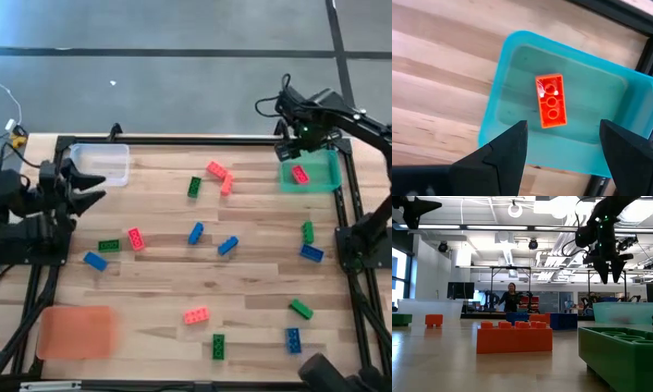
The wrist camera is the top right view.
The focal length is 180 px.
Input: Advance the TCP 30 centimeters along its approach direction: would it remain short of the shallow green plastic tray at x=640, y=101?
1) Yes
2) No
Output: 2) No
Input: Which way should I jog the tool to line it up with the shallow green plastic tray at x=640, y=101, left or right?
1) left
2) right
Output: 2) right
